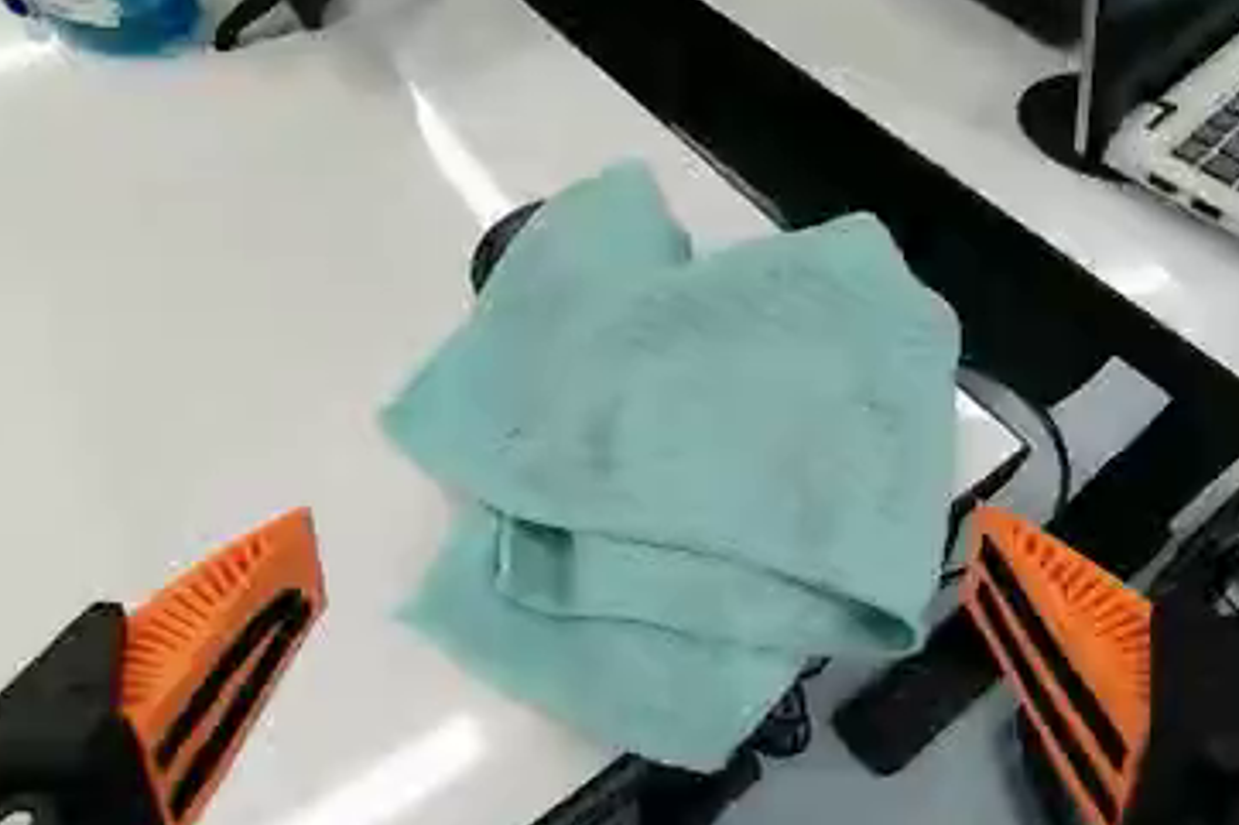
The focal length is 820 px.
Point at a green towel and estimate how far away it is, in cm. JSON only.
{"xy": [696, 450], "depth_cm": 26.7}
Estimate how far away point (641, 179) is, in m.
0.349
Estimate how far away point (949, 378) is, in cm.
31.2
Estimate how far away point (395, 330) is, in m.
0.359
